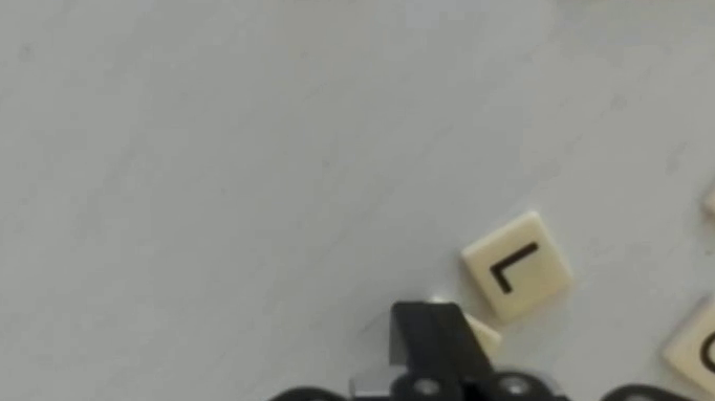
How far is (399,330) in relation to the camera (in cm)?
15.6

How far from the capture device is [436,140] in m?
0.168

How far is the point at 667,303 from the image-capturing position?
17.8 cm

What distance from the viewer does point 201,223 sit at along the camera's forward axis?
16.9 centimetres

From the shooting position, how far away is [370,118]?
166 millimetres

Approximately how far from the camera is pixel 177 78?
163mm

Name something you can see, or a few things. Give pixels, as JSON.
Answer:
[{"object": "half-covered tile", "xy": [484, 336]}]

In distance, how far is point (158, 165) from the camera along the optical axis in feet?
0.544

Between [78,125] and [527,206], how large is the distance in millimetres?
99

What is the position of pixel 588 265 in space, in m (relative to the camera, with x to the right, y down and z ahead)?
(0.051, 0.015, 0.176)

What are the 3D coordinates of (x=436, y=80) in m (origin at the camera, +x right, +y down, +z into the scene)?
(0.016, -0.025, 0.166)

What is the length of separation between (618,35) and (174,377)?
0.401 ft

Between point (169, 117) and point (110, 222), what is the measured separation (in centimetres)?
2.7

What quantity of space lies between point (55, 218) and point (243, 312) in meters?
0.047

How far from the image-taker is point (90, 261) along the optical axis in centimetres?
16.9
